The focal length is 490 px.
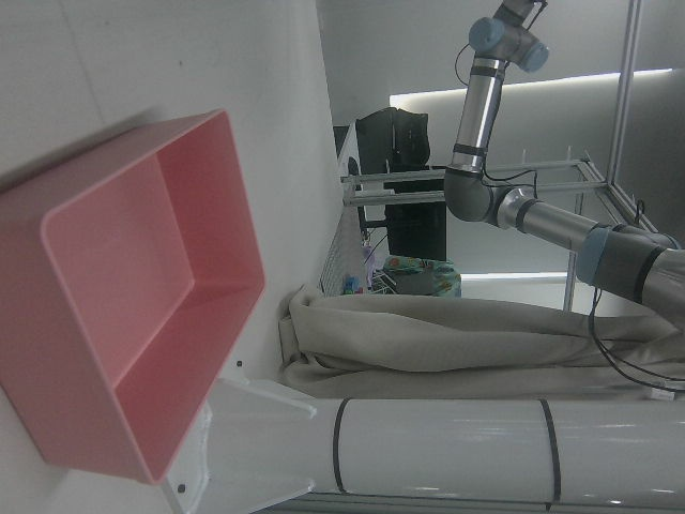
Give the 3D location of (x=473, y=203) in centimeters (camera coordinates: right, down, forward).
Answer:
(33.3, -13.1, 127.6)

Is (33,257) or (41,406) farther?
(41,406)

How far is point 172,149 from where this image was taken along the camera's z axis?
590 mm

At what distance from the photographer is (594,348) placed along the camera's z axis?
1008mm

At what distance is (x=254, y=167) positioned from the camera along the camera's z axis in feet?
3.060

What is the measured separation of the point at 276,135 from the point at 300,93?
26.3cm

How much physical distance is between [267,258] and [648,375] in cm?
76.6

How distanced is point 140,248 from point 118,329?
95mm

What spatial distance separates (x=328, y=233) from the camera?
1.557 meters

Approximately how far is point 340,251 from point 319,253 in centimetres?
31.8

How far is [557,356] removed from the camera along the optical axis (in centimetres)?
100.9

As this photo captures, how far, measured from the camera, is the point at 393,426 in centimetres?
62.6

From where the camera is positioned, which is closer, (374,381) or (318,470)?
(318,470)

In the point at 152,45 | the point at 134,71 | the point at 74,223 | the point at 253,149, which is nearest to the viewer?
the point at 74,223

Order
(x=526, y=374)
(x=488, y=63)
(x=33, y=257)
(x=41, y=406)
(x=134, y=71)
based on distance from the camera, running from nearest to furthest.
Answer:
(x=33, y=257) < (x=41, y=406) < (x=134, y=71) < (x=526, y=374) < (x=488, y=63)

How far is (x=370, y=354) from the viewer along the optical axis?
0.989 meters

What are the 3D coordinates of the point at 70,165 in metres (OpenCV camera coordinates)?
(-0.234, -0.076, 0.421)

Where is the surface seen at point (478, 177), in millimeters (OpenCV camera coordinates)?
(338, -196, 1246)

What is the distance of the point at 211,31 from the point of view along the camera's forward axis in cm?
76.7

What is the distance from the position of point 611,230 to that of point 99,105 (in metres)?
0.919

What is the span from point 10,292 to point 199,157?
1.013ft

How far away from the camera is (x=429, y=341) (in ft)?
3.256

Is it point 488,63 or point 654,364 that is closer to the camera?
point 654,364
